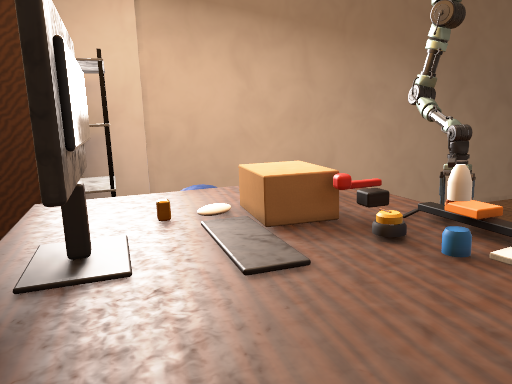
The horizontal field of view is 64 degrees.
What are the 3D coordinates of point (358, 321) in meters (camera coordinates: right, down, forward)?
(0.188, 0.237, 0.747)

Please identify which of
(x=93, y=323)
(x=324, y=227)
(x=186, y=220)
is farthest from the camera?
(x=186, y=220)

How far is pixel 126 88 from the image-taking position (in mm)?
3331

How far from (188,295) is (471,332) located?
54.7 centimetres

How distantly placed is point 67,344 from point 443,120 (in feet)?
4.383

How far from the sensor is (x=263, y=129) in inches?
153.49

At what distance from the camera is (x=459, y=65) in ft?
14.853

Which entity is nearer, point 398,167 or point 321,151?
point 321,151

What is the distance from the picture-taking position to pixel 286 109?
394.3 cm

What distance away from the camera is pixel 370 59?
415.4 centimetres

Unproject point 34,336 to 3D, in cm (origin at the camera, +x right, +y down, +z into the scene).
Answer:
(-39.9, 26.0, 73.6)

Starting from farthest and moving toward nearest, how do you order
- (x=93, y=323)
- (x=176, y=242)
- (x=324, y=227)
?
1. (x=324, y=227)
2. (x=176, y=242)
3. (x=93, y=323)

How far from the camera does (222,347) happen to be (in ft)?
2.227

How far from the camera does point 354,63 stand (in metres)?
4.102

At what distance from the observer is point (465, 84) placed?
4.596 metres

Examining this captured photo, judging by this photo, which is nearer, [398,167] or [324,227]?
[324,227]

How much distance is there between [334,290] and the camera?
882mm

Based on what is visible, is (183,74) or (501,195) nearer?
(183,74)

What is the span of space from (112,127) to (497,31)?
14.143ft

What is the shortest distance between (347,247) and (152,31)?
2.956 m

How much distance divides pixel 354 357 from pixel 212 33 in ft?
11.277

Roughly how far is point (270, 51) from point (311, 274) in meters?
3.199

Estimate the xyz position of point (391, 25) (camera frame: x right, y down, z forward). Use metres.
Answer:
(1.384, -1.700, 4.170)
